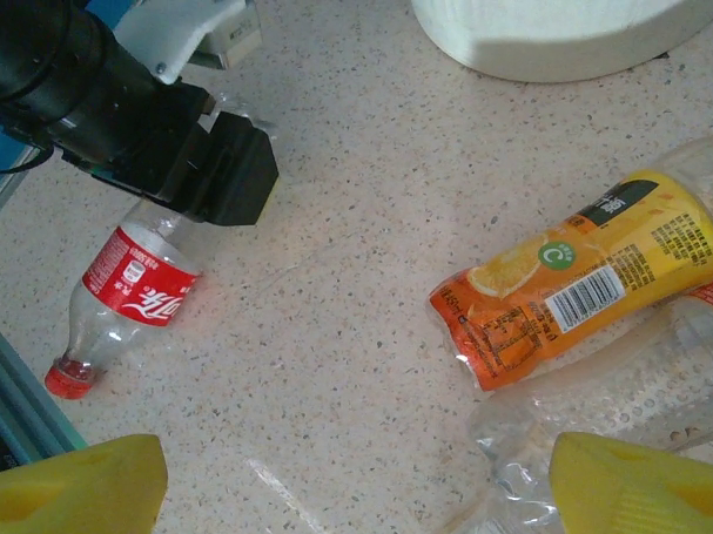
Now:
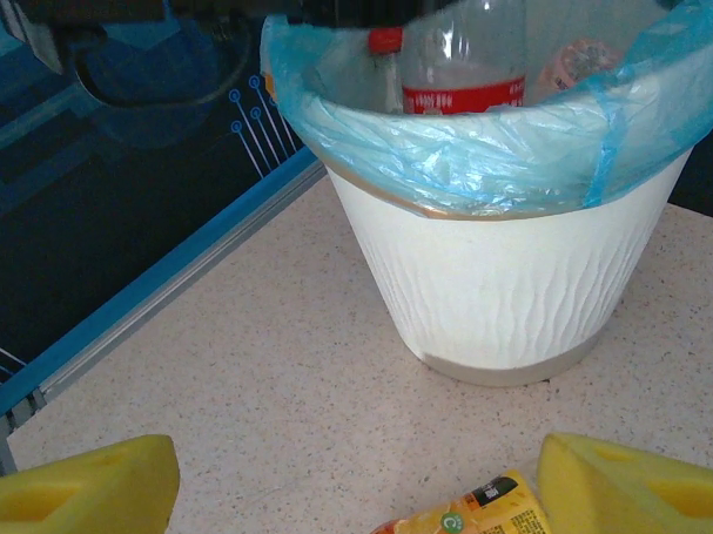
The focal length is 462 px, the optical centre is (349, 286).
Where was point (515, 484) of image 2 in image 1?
[652, 185]
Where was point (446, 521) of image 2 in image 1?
[548, 254]
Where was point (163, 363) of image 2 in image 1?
hidden
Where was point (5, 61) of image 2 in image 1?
out of view
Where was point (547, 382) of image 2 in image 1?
[665, 57]
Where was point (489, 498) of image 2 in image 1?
[610, 212]
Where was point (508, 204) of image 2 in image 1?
out of view
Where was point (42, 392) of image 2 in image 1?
out of view
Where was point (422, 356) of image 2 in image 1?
[469, 53]
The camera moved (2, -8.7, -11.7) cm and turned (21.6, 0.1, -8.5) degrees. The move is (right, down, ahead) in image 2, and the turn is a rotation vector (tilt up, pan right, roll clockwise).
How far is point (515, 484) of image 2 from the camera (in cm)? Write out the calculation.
Match in image 1: (652, 185)
Lens distortion: small
Without the rotation = (652, 185) rotated by (-21.6, -0.1, 8.5) degrees = (652, 407)
Parallax in x = 652 - 515 = 137 px
Pixels from centre = 652 - 349 = 303 px
Depth = (focal length * move right - pixels from centre * move ahead) / parallax = (462 * 2 - 303 * (-11.7)) / 137 = (924 - (-3545.1)) / 137 = 4469.1 / 137 = 32.6 cm
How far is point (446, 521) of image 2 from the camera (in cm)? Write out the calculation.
Match in image 1: (548, 254)
Lens distortion: small
Without the rotation = (548, 254) rotated by (-21.6, -0.1, 8.5) degrees = (548, 465)
Parallax in x = 548 - 446 = 102 px
Pixels from centre = 548 - 349 = 199 px
Depth = (focal length * move right - pixels from centre * move ahead) / parallax = (462 * 2 - 199 * (-11.7)) / 102 = (924 - (-2328.3)) / 102 = 3252.3 / 102 = 31.9 cm
